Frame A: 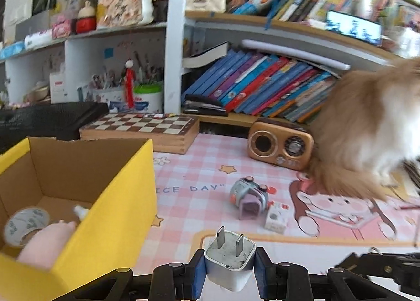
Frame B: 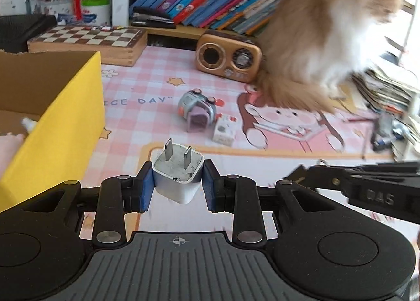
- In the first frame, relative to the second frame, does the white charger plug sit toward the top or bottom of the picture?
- Bottom.
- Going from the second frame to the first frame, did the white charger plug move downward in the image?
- Yes.
